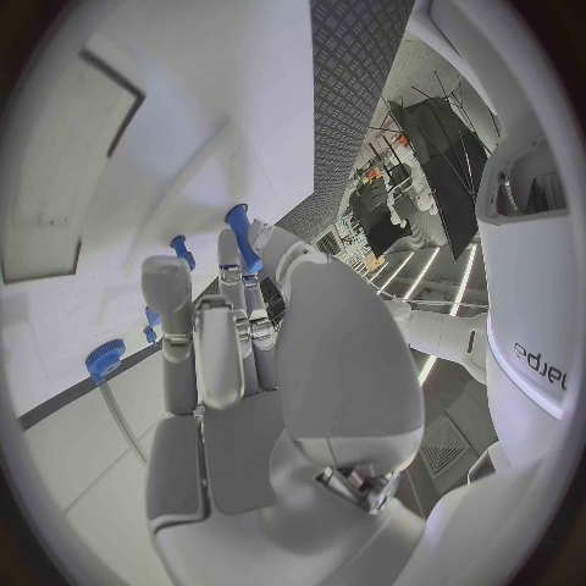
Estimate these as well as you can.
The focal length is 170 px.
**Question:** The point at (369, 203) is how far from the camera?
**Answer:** 146.0 centimetres

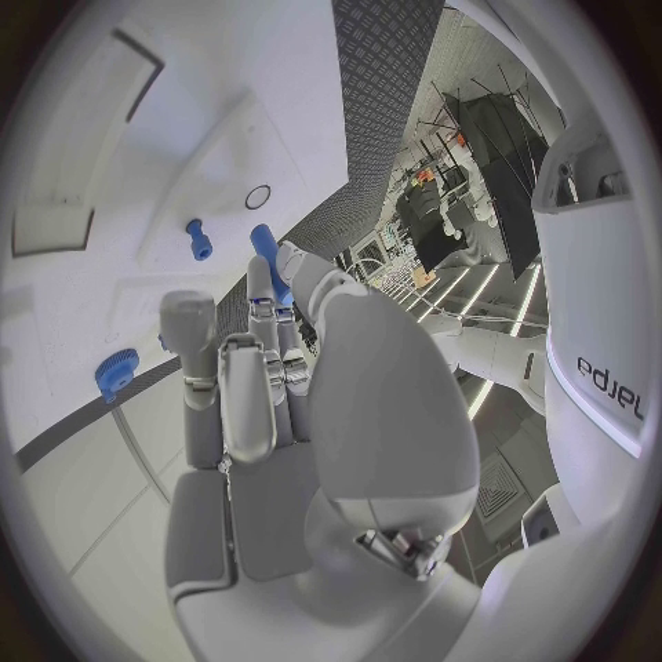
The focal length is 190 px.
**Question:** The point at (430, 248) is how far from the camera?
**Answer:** 213.6 centimetres

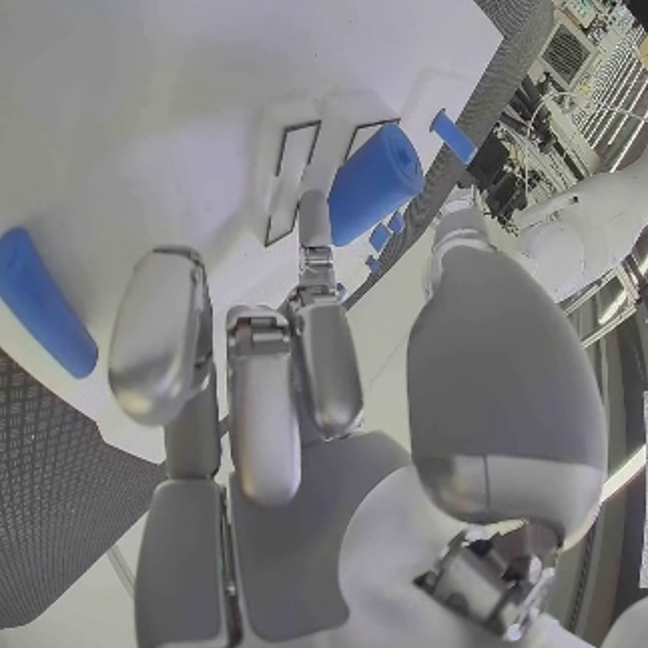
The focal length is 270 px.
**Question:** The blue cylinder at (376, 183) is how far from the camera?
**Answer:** 11.5 centimetres

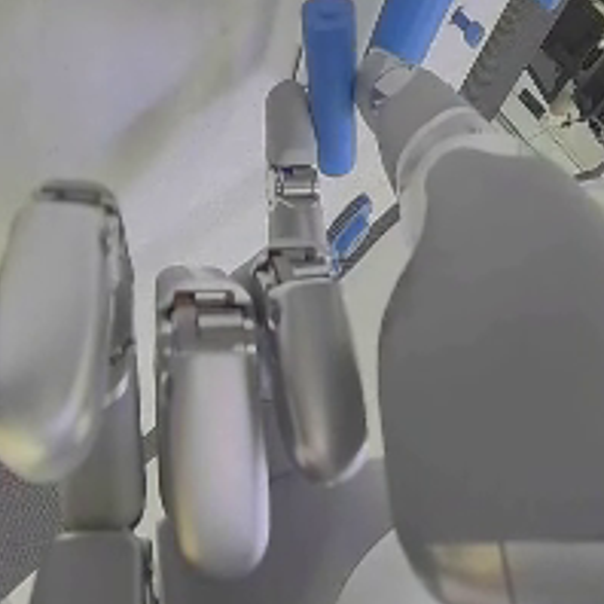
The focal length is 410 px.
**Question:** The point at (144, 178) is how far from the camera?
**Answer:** 13.2 centimetres

